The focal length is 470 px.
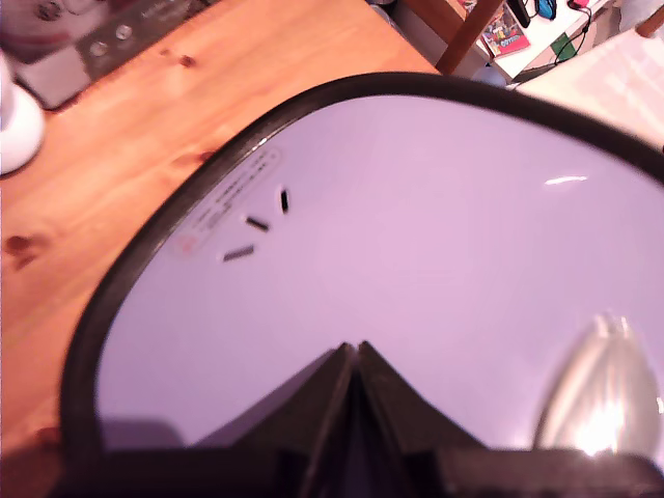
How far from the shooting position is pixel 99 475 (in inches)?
2.17

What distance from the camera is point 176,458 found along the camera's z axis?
0.057m

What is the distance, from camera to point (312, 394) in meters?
0.099

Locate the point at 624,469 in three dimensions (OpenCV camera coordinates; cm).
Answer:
(3.3, 2.5, 5.3)

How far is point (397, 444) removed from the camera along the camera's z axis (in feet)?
0.262

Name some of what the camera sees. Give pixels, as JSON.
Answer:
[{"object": "lid", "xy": [415, 270]}]

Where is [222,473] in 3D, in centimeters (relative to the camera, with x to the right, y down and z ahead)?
(-1.3, 2.6, 5.5)

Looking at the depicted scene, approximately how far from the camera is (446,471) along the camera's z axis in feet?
0.176

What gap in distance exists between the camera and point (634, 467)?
0.054 metres

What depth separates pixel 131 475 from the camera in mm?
55

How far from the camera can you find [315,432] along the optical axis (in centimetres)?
8.5
